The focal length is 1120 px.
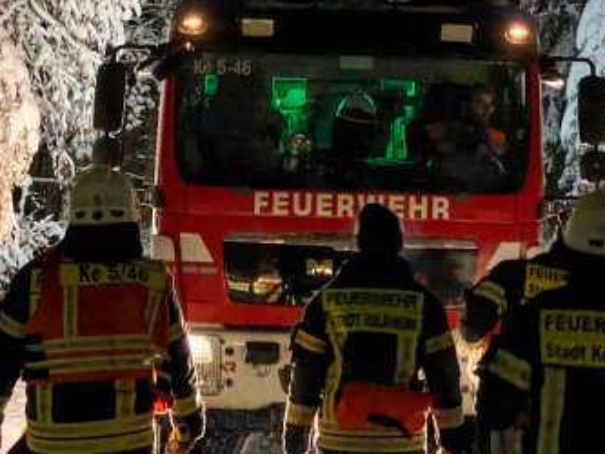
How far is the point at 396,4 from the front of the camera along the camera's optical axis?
23.5 ft

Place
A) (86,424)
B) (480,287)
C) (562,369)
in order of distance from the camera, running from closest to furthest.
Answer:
1. (562,369)
2. (86,424)
3. (480,287)

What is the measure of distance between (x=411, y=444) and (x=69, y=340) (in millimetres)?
1299

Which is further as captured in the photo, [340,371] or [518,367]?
[340,371]

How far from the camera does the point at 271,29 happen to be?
22.8 ft

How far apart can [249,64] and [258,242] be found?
3.76 feet

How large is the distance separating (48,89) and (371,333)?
7696mm

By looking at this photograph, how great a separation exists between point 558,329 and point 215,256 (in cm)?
370

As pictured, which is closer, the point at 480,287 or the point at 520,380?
the point at 520,380

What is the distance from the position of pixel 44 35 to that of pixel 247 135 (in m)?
4.30

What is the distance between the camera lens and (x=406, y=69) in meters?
6.93

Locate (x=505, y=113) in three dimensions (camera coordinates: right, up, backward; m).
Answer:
(1.28, 0.71, -6.98)

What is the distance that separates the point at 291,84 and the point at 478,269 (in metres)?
1.63

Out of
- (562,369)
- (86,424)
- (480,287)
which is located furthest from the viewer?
(480,287)

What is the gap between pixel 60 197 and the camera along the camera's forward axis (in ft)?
55.3

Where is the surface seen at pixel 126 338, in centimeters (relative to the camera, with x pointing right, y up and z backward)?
(-61, -38, -389)

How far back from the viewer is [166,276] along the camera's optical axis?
13.2ft

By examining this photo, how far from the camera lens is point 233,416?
26.1ft

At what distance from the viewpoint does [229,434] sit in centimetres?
844

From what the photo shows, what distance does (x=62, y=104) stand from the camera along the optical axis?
1094cm

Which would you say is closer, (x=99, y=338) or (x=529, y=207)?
(x=99, y=338)

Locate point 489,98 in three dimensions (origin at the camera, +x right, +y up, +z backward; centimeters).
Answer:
(117, 80, -696)

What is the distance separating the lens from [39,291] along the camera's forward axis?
3.87 metres
